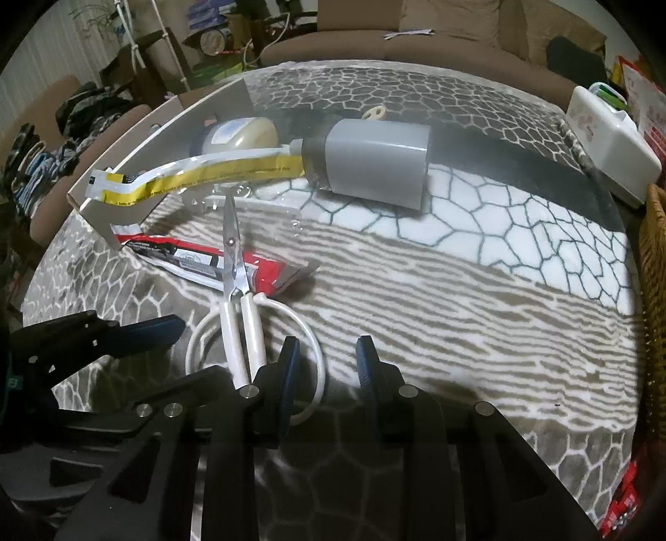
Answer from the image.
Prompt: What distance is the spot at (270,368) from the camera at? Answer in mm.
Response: 95 mm

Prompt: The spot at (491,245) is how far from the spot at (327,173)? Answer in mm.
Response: 119 mm

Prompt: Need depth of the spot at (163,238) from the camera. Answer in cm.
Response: 16.6 cm

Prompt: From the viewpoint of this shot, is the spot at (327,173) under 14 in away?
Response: yep

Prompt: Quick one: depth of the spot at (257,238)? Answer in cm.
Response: 17.5 cm

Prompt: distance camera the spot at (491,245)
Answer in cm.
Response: 14.4 cm

